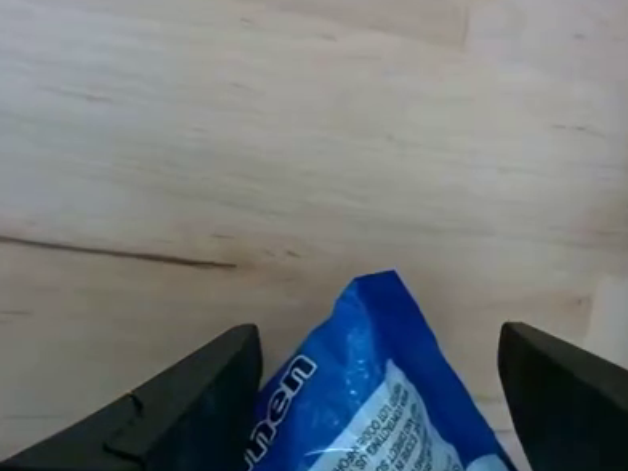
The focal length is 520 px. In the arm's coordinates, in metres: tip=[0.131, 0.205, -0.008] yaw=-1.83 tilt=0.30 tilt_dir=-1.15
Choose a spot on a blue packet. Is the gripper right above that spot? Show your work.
Blue packet: at (390, 444)
Where the gripper would land: (391, 350)
Gap right in the picture ≈ -0.007 m
Gap up in the picture ≈ -0.009 m
Picture right, in the arm's axes = (cos(yaw), sin(yaw)) = (cos(-1.83), sin(-1.83)) = (-0.256, -0.967)
Picture up, in the arm's axes = (-sin(yaw), cos(yaw)) = (0.967, -0.256)
Move = gap right · picture right + gap up · picture up = -0.007 · (-0.256, -0.967) + (-0.009) · (0.967, -0.256) = (-0.007, 0.009) m
Target = tip + move = (0.131, 0.205) + (-0.007, 0.009) = (0.124, 0.214) m
Distance to move = √((-0.007)² + 0.009²) = 0.011 m
Lined up (within 0.02 m)? 0.011 < 0.02, so yes
